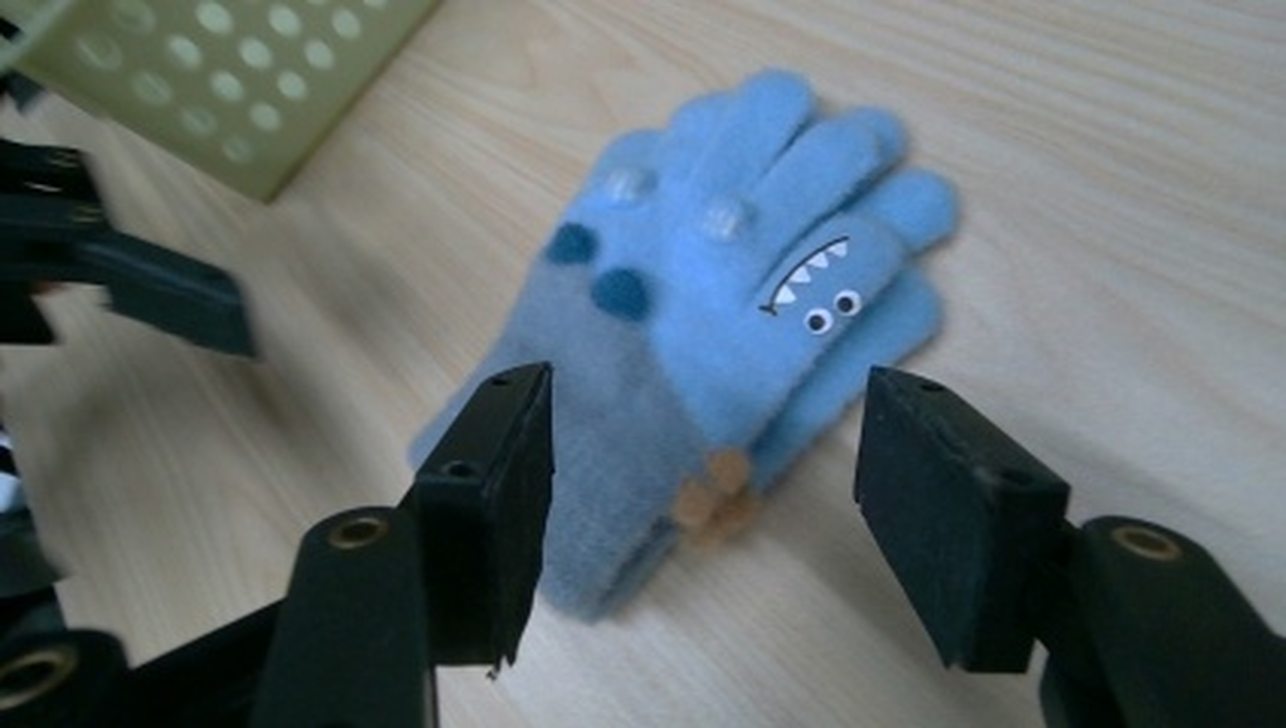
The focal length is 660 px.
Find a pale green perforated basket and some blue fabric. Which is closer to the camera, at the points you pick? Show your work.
Pale green perforated basket: pixel (228, 77), depth ≈ 22.0 cm
Blue fabric: pixel (726, 292), depth ≈ 15.2 cm
Depths: 15.2 < 22.0
Closer to the camera: blue fabric
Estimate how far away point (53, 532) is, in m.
0.236
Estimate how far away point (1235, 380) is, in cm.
12.2
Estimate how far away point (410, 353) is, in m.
0.202
